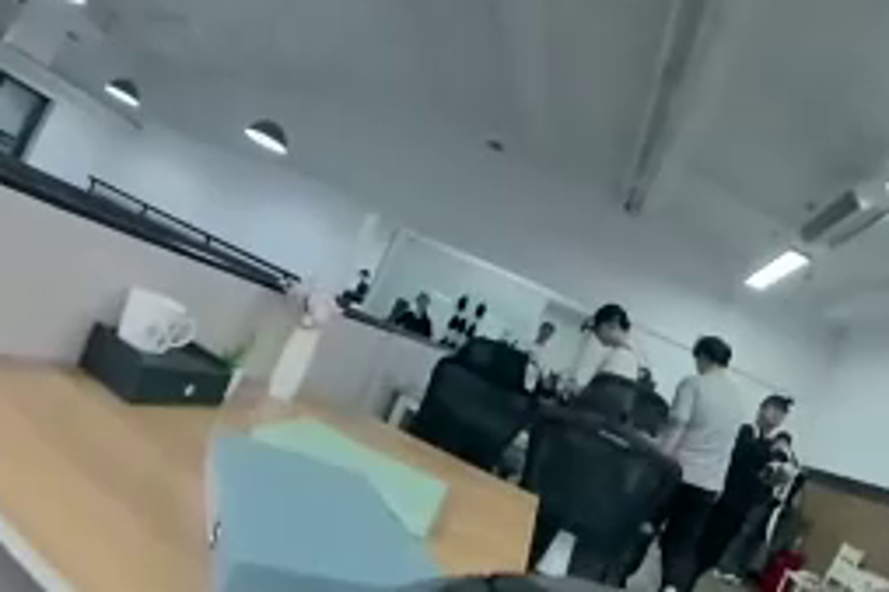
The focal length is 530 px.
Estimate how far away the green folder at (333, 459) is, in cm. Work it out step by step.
True size: about 33.0 cm
Edge pixels: (264, 425), (437, 512)
Size in pixels = sqrt((437 - 264)^2 + (512 - 425)^2) = 194 px
Distance from the camera = focal length * true size / size in pixels = 530 * 33.0 / 194 = 90.2 cm
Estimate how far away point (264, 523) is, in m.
0.486
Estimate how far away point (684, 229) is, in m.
5.882
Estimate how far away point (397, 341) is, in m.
2.286
